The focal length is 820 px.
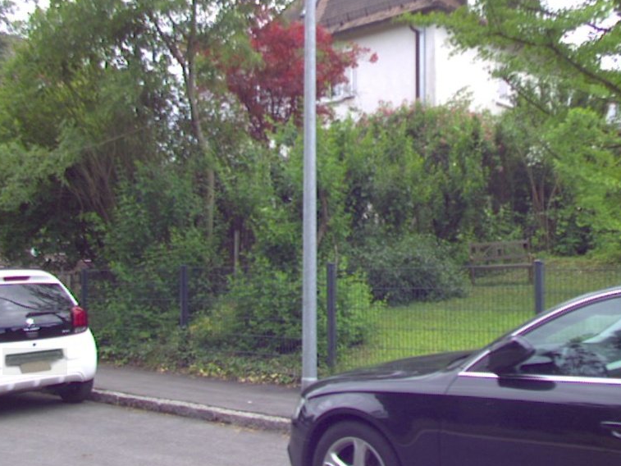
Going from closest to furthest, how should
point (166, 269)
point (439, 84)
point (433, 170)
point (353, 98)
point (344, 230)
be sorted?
point (344, 230) → point (166, 269) → point (433, 170) → point (439, 84) → point (353, 98)

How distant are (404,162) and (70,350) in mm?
7992

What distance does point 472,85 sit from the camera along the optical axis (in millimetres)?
25013

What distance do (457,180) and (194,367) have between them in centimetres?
1193

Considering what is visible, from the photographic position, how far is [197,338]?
1058 cm

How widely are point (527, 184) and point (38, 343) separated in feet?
50.0

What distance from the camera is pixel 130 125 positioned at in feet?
46.1

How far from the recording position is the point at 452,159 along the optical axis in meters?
17.8

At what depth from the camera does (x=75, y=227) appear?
1514 centimetres

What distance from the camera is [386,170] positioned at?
47.2ft

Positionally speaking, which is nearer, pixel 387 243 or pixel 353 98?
pixel 387 243

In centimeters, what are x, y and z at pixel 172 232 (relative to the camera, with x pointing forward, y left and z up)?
(1290, 215, 1)

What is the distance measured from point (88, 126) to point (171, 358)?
5.34 metres

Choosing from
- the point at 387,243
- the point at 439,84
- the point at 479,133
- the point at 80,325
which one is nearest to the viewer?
the point at 80,325

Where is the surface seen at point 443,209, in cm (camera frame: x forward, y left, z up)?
(1798, -294, 50)

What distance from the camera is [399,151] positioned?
1495 centimetres

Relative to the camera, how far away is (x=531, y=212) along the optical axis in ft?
63.0

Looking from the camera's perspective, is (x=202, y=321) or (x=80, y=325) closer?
(x=80, y=325)

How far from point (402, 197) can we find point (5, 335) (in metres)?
8.13

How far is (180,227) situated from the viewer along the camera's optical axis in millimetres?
12756

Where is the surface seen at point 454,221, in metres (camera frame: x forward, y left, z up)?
(17.89, -3.16, 0.24)

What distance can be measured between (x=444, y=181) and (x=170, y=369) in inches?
366

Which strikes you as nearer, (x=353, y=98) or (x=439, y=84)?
(x=439, y=84)
